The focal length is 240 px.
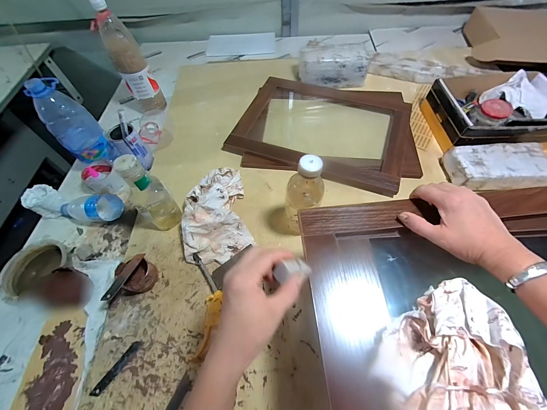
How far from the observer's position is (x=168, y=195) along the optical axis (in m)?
0.509

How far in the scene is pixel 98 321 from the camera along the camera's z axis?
0.472 metres

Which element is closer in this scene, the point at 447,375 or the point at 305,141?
the point at 447,375

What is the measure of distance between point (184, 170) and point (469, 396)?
2.213 feet

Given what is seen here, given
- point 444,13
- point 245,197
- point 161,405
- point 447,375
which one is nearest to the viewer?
point 447,375

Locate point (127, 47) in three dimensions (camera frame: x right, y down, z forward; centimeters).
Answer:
(-40.3, -43.5, 66.5)

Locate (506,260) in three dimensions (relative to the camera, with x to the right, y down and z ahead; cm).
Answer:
(25.7, 6.1, 26.6)

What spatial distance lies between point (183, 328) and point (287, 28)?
1.193 metres

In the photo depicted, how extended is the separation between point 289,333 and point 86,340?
0.380m

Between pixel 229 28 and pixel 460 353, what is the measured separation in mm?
1313

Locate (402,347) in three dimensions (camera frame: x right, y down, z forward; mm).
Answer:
(140, 155, 261)

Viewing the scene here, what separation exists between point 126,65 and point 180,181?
0.374 metres

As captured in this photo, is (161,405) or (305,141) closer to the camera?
(161,405)

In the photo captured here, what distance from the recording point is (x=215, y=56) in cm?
102.4

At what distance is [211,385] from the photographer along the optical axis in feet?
0.798

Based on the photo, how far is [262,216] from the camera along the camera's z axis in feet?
1.926

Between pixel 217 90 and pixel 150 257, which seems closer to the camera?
pixel 150 257

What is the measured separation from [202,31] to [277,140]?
29.73 inches

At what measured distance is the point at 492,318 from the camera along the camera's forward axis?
25.2 cm

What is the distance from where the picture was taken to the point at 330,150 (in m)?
0.685

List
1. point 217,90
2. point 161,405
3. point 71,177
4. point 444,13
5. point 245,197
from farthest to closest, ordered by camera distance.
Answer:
1. point 444,13
2. point 217,90
3. point 71,177
4. point 245,197
5. point 161,405

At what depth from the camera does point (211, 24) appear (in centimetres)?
105.1

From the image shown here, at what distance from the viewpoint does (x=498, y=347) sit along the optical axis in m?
0.231
